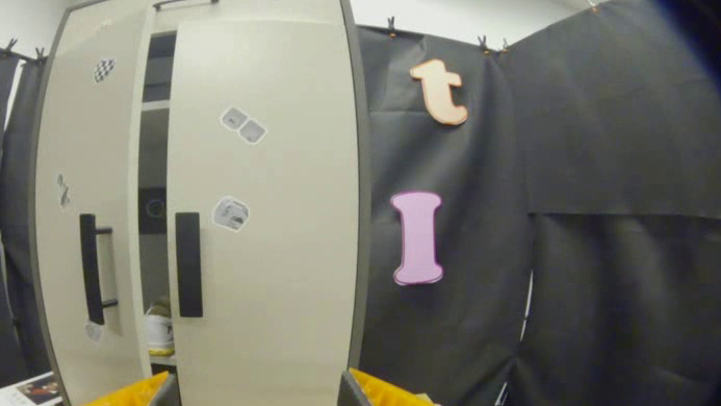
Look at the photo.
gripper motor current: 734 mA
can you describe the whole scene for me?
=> a tall off-white cabinet with dark handles and a few stickers stands with a door ajar, showing some items on the shelves inside. black sheets hang around it from clips, with an orange letter t and a pink letter i on the right. yellow-orange gripper fingers poke in at the bottom edge.
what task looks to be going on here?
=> it looks like the gripper is opening or closing the cabinet door, though one frame can't say which.
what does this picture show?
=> a pale cabinet with black handles and one door slightly open, next to black sheeting with a letter t and a letter i on it.
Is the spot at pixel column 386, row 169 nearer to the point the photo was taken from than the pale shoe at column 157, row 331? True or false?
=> false
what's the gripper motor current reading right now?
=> the gripper motor current reads 734 mA.
